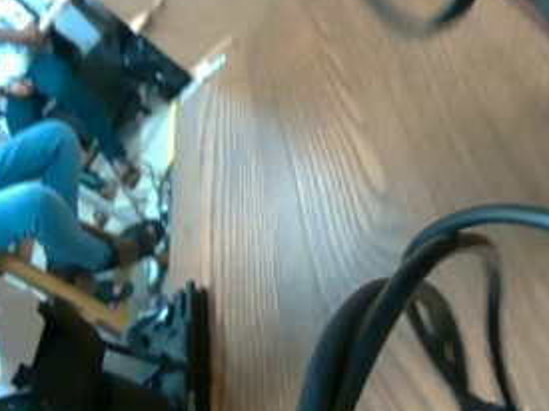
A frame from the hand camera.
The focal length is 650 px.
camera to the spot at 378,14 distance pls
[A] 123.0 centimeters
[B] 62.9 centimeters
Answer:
[B] 62.9 centimeters
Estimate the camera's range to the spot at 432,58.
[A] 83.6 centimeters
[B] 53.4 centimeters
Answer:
[B] 53.4 centimeters
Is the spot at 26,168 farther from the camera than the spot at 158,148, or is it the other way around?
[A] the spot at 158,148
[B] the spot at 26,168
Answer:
[A] the spot at 158,148
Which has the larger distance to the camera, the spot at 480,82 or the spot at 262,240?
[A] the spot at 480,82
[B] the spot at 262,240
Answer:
[B] the spot at 262,240
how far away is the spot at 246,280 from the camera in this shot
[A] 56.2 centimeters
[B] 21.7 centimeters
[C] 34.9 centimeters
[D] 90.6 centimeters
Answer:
[A] 56.2 centimeters
